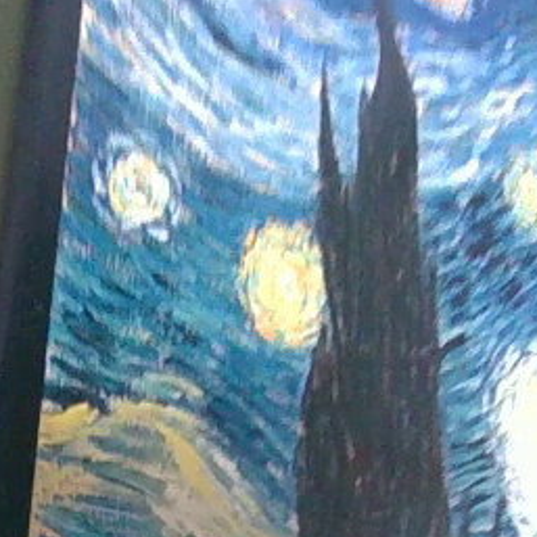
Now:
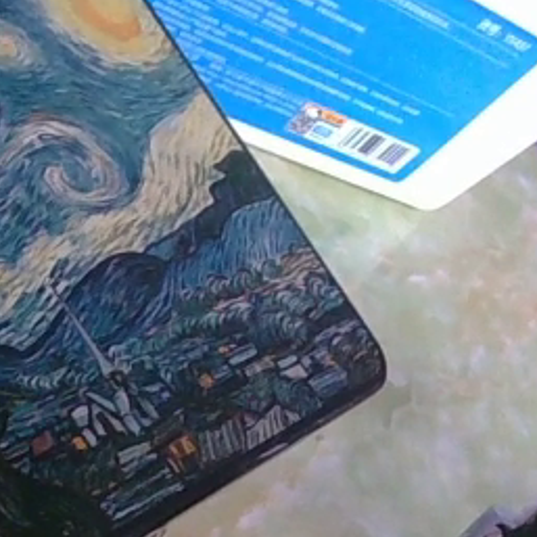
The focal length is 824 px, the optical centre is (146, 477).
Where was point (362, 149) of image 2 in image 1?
out of view
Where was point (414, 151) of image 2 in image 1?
out of view
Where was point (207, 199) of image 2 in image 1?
out of view
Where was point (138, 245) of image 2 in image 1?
out of view
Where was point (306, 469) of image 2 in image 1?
out of view
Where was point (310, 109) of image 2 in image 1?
out of view
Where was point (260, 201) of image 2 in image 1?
out of view
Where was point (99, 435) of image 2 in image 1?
out of view
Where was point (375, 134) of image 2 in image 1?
out of view
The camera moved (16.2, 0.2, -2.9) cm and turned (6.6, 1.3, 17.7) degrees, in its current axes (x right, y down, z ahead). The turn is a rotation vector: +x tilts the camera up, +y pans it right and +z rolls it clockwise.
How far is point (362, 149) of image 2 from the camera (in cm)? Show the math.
In image 1: out of view, so can't triangulate
Estimated depth ≈ 42.2 cm
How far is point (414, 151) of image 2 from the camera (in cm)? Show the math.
In image 1: out of view, so can't triangulate
Estimated depth ≈ 42.4 cm
